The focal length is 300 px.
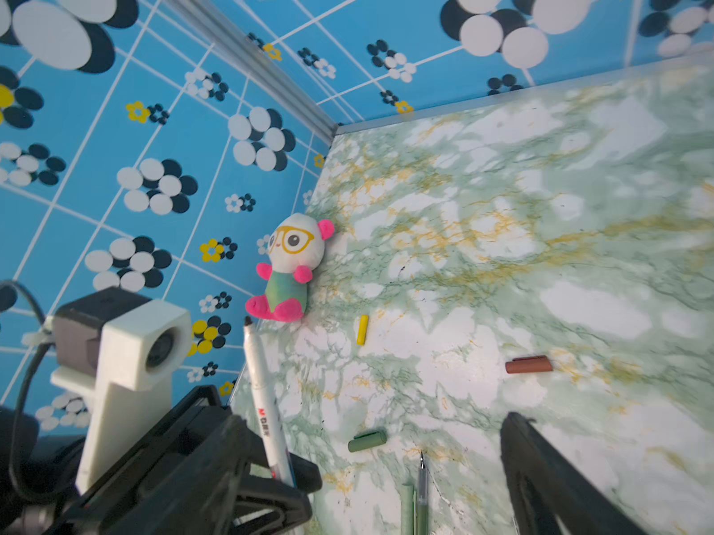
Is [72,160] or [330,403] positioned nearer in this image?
[330,403]

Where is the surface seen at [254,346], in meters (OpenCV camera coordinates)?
(-0.047, 0.035, 0.144)

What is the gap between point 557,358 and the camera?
0.277 m

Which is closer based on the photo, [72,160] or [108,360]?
[108,360]

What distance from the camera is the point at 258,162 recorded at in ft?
2.178

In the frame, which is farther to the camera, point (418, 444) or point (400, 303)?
point (400, 303)

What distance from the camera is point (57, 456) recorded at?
0.192m

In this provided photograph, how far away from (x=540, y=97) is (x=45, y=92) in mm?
691

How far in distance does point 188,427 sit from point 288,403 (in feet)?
1.172

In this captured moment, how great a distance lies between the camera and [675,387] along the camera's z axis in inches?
8.62

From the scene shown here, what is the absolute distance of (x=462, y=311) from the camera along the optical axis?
1.165ft

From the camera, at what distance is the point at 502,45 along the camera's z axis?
0.374 meters

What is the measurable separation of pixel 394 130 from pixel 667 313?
45.7cm

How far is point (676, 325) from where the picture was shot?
22.8cm

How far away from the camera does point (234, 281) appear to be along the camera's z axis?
26.81 inches

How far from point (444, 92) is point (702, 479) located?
51.8 cm

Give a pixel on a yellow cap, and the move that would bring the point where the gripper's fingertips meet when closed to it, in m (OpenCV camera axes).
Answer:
(363,330), offset (0.007, 0.039, 0.350)

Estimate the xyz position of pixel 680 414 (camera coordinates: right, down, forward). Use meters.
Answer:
(0.244, 0.105, 0.213)
